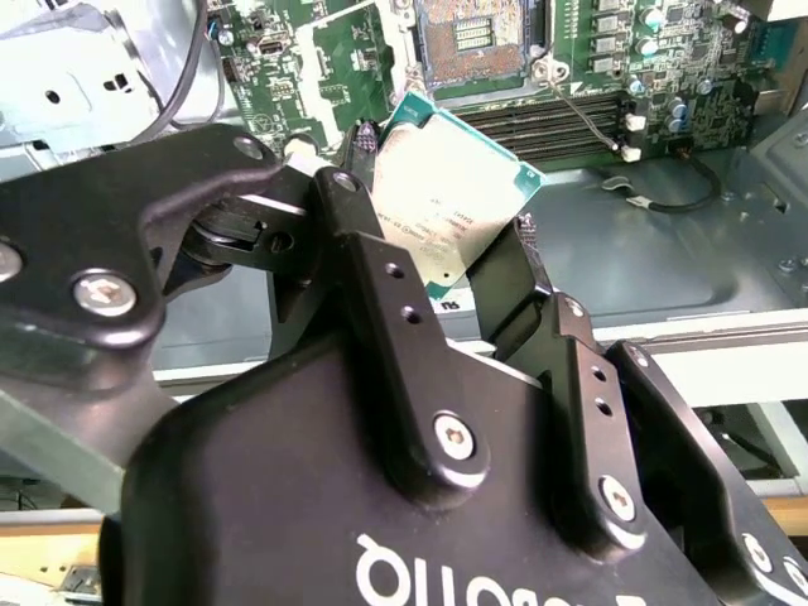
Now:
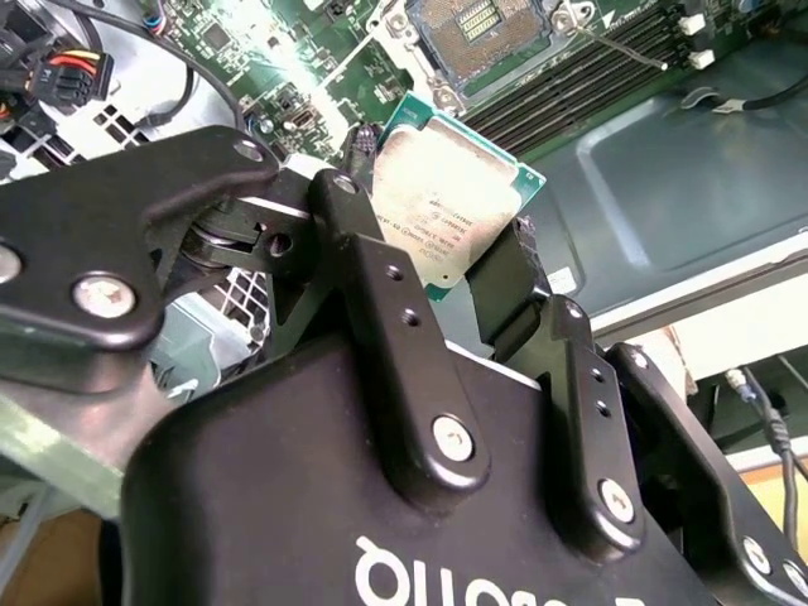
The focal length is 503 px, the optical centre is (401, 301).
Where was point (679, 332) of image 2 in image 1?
hidden
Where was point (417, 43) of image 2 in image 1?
[411, 28]
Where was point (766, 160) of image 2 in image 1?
[655, 255]
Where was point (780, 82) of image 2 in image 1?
[678, 198]
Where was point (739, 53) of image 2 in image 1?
[654, 161]
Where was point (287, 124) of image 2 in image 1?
[249, 46]
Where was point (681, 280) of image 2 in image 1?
hidden
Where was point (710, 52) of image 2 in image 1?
[638, 151]
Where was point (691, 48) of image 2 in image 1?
[626, 141]
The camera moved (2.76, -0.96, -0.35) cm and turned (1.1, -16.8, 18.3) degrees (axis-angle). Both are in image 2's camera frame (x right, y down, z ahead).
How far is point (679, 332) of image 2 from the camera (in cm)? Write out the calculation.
Match in image 1: hidden, so can't triangulate
Estimated depth ≈ 44.6 cm
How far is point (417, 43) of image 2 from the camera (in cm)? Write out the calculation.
Match in image 1: (411, 28)
Lens distortion: small
With the camera's turn undone = (411, 28) rotated by (-1.1, 16.8, -18.3) degrees = (472, 21)
Disparity in x = 472 − 417 = 55 px
Pixels from centre = 472 − 401 = 71 px
Depth = (focal length × move right − pixels from centre × move ahead) ÷ disparity = (503 × 2.76 − 71 × (-0.35)) ÷ 55 = (1388.28 − (-24.85)) ÷ 55 = 1413.13 ÷ 55 = 25.7 cm
